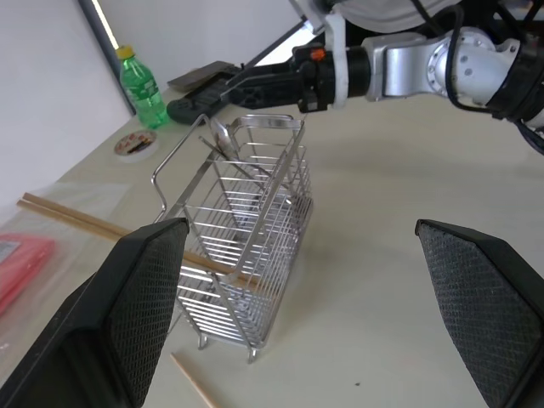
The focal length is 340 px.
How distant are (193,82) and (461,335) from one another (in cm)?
80.5

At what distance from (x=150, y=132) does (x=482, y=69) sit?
571 millimetres

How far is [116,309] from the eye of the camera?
0.061m

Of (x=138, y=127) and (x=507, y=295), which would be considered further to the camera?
(x=138, y=127)

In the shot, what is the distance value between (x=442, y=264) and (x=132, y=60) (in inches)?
26.81

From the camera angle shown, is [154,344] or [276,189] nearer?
[154,344]

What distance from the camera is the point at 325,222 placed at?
0.424m

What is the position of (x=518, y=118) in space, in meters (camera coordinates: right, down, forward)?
(0.220, -0.079, 0.293)

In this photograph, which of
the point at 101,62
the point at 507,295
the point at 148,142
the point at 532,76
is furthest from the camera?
the point at 101,62

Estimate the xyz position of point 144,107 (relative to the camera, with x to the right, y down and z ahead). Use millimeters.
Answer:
(-249, -198, 662)

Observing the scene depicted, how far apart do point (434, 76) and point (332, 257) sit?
21.1 centimetres

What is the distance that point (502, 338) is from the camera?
0.066 metres

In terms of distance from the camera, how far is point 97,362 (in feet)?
0.194

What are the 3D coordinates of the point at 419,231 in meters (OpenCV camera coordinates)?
(0.046, 0.008, 0.104)

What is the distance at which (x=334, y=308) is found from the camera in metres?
0.342

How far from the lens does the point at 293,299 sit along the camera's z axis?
0.358 metres

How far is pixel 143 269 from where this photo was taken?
0.071 meters

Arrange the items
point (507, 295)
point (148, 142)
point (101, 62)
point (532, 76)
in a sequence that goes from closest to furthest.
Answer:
point (507, 295) → point (532, 76) → point (148, 142) → point (101, 62)

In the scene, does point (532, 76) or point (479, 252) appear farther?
point (532, 76)

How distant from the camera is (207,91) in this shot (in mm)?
712

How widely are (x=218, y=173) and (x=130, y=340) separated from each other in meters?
0.281

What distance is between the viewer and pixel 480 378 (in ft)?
0.241

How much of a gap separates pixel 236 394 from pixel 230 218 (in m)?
0.199
